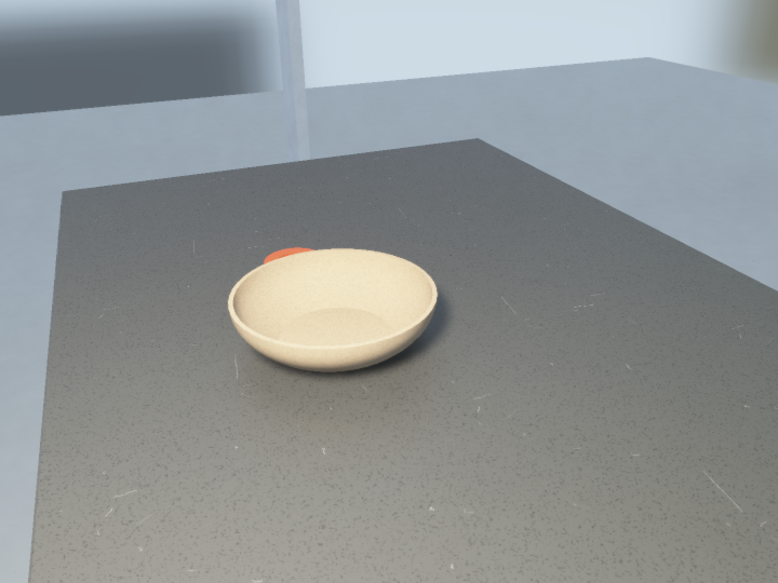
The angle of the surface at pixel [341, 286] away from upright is 48 degrees.
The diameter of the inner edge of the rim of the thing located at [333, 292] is 15.1 cm.
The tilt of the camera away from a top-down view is 62 degrees.
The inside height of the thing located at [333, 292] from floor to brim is 4.0 cm.
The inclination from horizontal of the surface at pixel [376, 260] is 79 degrees.
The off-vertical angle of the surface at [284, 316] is 58 degrees.
